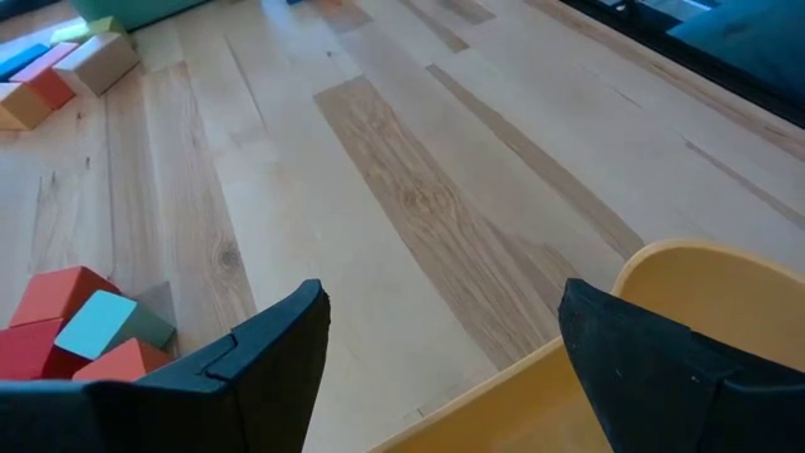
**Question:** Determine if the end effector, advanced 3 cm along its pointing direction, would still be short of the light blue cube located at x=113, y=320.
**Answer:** yes

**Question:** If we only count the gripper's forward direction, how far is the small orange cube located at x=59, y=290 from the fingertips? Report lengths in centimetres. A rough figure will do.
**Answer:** 9 cm

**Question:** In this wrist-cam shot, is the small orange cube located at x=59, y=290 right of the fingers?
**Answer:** no

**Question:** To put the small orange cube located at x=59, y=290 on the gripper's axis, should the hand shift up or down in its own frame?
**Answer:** down

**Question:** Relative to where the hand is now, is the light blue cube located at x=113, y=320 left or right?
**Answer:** left

